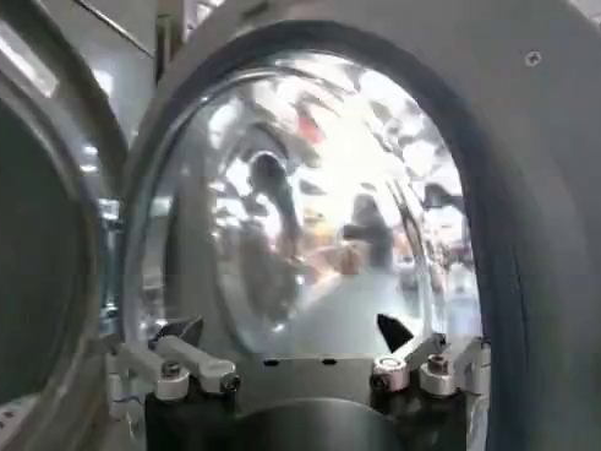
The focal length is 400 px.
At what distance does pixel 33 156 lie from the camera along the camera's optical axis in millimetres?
434

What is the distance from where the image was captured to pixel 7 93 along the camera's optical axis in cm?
38.3

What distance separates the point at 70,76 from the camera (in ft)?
1.418

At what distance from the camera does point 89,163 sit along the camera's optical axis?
0.468 metres

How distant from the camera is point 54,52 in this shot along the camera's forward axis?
0.413m

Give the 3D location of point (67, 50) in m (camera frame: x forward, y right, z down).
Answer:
(0.422, -0.254, -0.191)

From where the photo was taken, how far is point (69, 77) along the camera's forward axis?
431 millimetres

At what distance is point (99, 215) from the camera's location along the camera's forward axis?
47.7 centimetres

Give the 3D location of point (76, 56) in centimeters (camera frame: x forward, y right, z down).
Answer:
(42.9, -24.9, -18.7)

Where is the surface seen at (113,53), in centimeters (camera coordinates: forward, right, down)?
(49.8, -23.9, -21.9)

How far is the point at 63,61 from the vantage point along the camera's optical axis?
42.2 cm

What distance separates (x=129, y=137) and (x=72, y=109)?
0.086 m

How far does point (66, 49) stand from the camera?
0.420m
